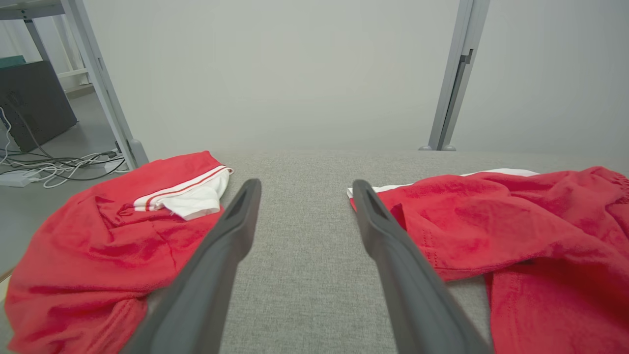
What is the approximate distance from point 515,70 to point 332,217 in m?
0.64

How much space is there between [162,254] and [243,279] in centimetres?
6.9

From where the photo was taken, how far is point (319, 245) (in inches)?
9.17

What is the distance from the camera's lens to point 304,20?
57.3 centimetres

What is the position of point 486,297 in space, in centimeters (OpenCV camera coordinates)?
(13.3, 9.9, 18.1)

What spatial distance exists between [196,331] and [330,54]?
0.64 meters

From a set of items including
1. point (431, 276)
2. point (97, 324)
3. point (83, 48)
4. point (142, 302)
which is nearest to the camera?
point (431, 276)

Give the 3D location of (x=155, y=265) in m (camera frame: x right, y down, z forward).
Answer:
(-0.126, 0.077, 0.189)

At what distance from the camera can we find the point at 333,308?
0.18 meters

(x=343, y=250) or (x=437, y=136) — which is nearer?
(x=343, y=250)

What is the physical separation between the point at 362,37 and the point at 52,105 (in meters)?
1.87

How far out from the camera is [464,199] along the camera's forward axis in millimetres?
251

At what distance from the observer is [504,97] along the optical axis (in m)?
0.61

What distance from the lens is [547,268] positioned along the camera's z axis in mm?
174

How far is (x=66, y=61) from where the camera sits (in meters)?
2.25

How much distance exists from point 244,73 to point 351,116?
31.2 centimetres

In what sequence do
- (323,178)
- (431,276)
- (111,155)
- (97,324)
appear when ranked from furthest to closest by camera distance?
(111,155) → (323,178) → (97,324) → (431,276)

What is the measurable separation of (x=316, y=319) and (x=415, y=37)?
0.62 m

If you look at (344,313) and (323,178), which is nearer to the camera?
(344,313)

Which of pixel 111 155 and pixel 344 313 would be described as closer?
pixel 344 313

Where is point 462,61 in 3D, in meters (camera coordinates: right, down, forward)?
(0.369, -0.270, 0.590)

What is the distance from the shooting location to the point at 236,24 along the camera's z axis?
0.59 meters

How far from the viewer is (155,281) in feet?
0.60
